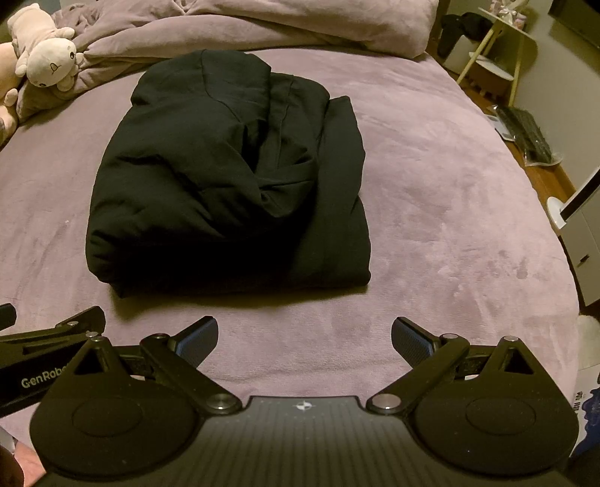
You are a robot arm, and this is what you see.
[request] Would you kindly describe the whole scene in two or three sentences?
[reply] A folded black garment lies on a bed with a soft, pinkish-mauve cover, and matching bedding is bunched up behind it near some plush toys. The dark jaws of a gripper are open in the foreground, with part of another gripper at the left. On the right, a small pale table and other household items stand along the edge of the room.
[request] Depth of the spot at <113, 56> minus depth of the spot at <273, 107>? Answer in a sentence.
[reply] The depth gap between the spot at <273, 107> and the farther spot at <113, 56> is 184 millimeters.
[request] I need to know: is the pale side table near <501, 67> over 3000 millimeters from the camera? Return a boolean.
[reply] false
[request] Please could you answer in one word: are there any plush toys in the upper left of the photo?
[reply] Yes
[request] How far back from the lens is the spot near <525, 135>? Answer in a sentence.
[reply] The z-distance from the camera to the spot near <525, 135> is 1231 millimeters.
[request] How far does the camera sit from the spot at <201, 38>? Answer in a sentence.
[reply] Measured from the camera, the spot at <201, 38> is 499 millimeters away.
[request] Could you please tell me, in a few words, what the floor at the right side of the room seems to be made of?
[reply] Wood or wood-look flooring
